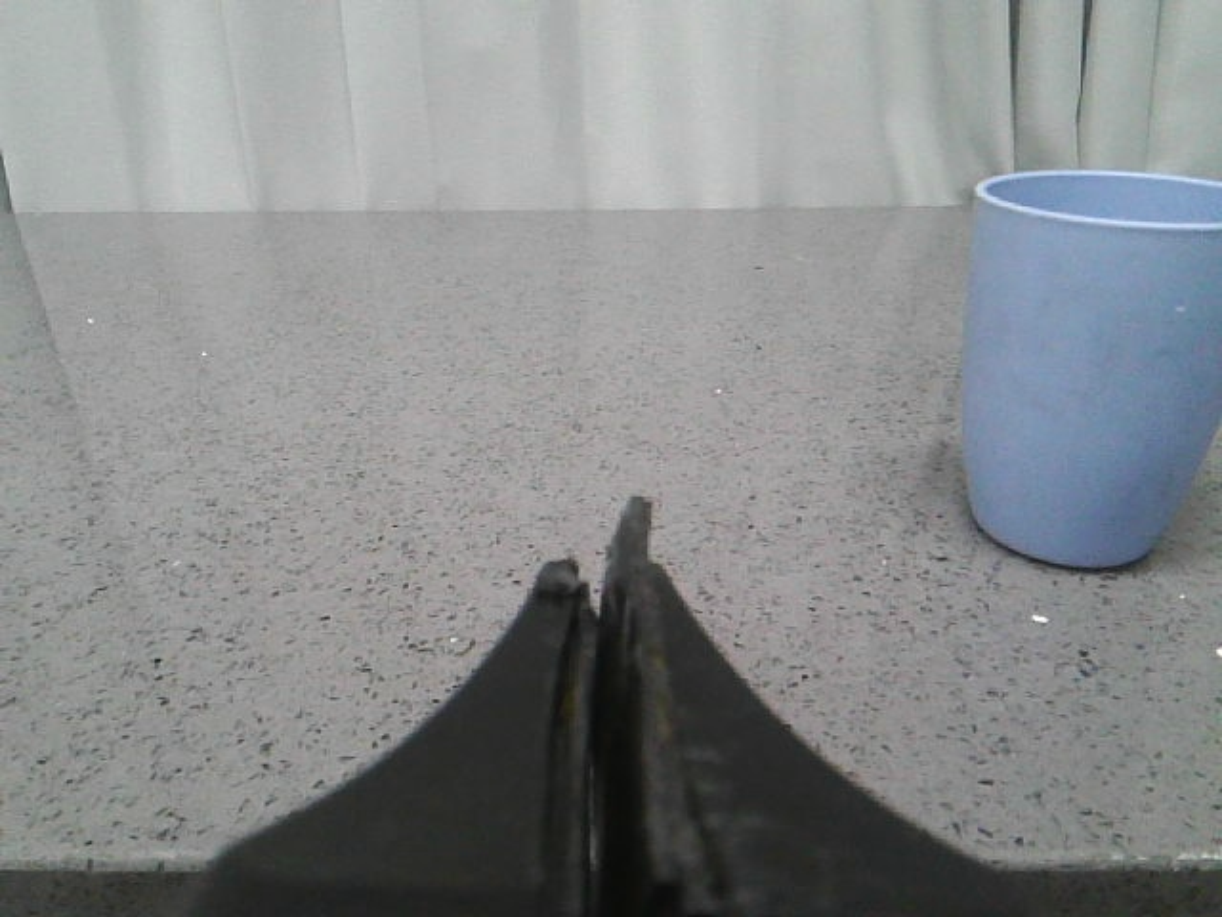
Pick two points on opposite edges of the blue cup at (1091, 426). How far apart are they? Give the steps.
Actual span: about 12.1 cm
Edges: (1091, 172), (1091, 568)
Span in the image = 568 - 172 = 396 px
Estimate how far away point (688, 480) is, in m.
0.34
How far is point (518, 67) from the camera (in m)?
0.72
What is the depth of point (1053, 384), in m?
0.26
